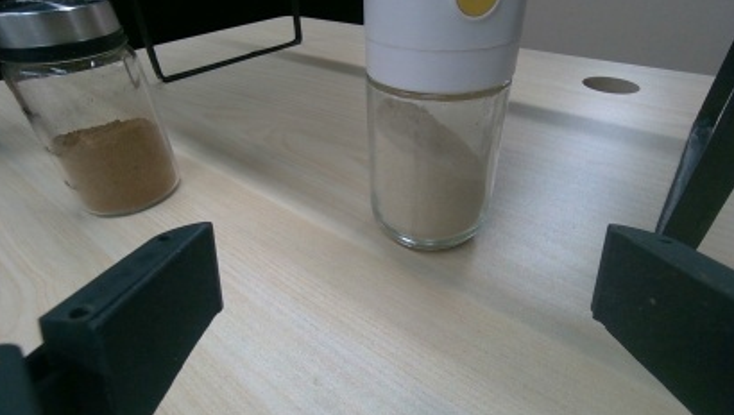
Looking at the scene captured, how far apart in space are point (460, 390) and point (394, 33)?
13.4cm

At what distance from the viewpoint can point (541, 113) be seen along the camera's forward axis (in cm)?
35.1

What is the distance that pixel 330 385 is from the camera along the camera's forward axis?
0.483 ft

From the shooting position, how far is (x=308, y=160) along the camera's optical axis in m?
0.287

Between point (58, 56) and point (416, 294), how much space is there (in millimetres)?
202

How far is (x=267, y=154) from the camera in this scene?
0.966ft

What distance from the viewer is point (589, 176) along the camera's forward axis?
259 mm

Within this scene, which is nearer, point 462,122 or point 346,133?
point 462,122

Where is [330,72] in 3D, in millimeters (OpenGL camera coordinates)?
(-44, 161, -464)

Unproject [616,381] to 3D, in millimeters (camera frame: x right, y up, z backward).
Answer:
(95, -66, -146)

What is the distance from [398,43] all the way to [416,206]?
0.074 m

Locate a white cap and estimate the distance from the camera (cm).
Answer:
(443, 52), 13.8 cm

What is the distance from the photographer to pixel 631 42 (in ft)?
4.373

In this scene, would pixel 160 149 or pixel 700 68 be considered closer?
pixel 160 149

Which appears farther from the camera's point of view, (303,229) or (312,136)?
(312,136)

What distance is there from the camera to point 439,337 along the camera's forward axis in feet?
0.539

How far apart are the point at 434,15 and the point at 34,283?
0.233 m

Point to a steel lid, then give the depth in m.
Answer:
[58,22], 0.175 m

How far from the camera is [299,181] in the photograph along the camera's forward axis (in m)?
0.266
